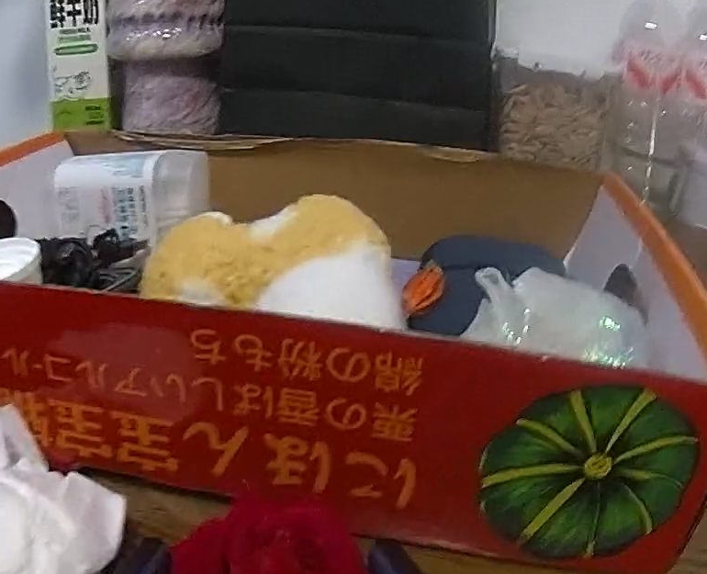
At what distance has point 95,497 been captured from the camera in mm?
174

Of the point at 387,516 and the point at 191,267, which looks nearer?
the point at 387,516

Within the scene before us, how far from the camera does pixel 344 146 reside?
0.377 m

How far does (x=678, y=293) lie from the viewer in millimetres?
219

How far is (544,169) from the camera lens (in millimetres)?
363

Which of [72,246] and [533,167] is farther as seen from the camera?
[533,167]

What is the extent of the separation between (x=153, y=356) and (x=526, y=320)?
0.104 m

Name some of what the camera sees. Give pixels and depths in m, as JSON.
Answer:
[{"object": "red cardboard box", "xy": [178, 410], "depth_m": 0.183}]

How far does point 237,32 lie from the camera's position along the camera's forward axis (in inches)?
25.00

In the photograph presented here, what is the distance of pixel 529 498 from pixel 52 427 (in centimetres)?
14.4

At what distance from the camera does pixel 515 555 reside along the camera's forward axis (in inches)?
7.28

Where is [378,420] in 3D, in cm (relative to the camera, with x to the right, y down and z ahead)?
(0.7, 3.4, 17.3)

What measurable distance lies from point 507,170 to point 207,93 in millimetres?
430

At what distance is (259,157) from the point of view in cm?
39.0

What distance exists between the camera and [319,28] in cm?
61.6

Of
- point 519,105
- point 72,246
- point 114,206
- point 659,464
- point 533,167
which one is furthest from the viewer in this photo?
point 519,105

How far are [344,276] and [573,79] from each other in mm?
435

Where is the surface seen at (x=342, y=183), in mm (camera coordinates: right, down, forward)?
(-5, -59, 385)
